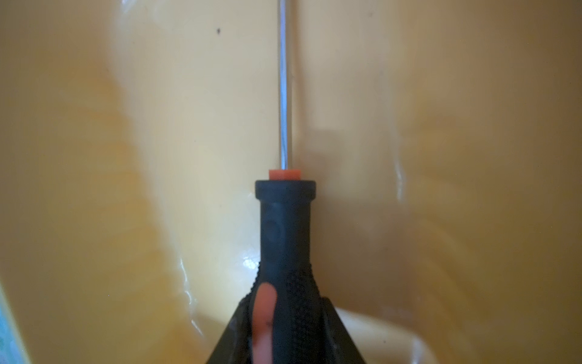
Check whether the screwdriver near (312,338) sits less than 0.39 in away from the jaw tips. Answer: nope
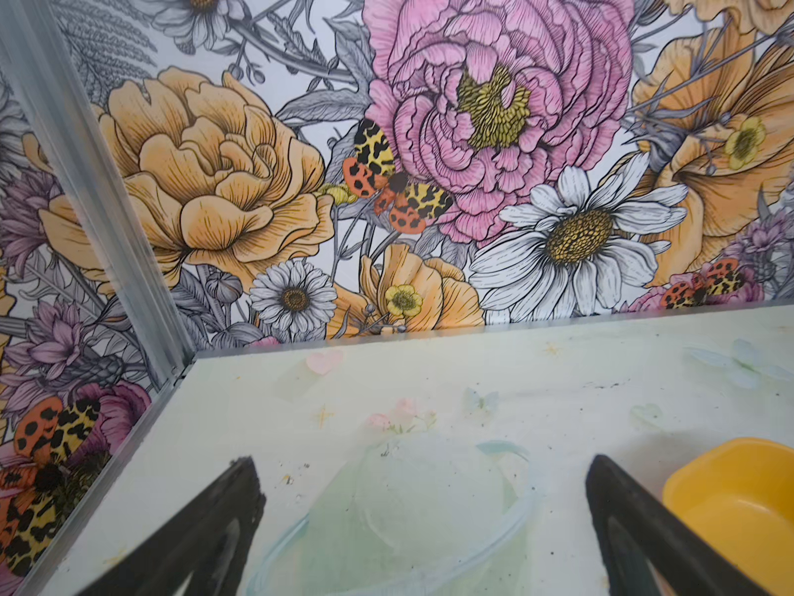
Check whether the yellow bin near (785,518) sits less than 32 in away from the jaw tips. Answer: yep
